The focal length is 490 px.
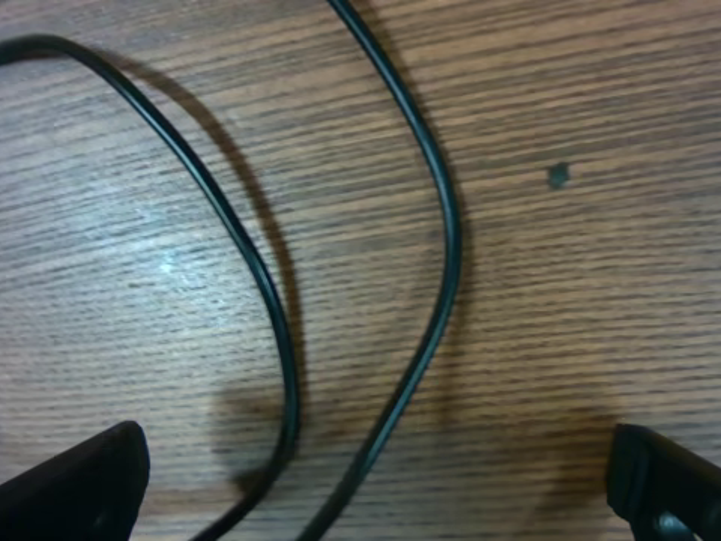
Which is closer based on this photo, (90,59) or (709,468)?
(709,468)

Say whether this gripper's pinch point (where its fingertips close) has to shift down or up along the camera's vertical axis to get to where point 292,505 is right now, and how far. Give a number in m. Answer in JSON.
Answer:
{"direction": "down", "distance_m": 0.019}

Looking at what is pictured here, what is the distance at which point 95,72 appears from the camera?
0.388ft

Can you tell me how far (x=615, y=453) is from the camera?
0.094 m

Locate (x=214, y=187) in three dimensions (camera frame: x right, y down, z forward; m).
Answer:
(-0.032, -0.018, 0.109)

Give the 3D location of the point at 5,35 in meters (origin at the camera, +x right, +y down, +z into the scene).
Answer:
(-0.087, -0.058, 0.123)

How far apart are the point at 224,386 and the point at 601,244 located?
0.288ft

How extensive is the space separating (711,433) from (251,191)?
0.354ft

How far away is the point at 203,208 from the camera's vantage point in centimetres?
11.3

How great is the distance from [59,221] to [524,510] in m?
0.126

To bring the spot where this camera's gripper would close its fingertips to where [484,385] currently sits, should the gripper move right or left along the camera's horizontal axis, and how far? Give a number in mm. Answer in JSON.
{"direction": "right", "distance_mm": 21}

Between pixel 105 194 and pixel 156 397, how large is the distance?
0.050m

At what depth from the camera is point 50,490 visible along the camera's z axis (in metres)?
0.070

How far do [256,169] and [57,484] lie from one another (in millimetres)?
69

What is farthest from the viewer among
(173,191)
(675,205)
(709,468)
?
(173,191)

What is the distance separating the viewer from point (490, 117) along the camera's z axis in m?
0.099

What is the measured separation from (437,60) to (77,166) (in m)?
0.088

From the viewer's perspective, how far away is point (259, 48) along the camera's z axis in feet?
0.359

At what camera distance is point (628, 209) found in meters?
0.094

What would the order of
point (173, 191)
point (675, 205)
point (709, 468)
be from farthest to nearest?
point (173, 191), point (675, 205), point (709, 468)

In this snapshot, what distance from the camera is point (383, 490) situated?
0.348 ft

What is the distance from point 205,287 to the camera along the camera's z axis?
114mm

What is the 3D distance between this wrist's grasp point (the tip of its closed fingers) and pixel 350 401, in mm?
15

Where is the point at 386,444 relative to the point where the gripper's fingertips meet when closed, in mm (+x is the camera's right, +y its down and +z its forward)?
(1, 3, 11)

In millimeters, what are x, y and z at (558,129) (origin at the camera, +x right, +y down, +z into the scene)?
(40, -29, 97)

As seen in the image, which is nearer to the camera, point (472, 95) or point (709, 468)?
point (709, 468)

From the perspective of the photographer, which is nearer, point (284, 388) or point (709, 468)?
point (709, 468)
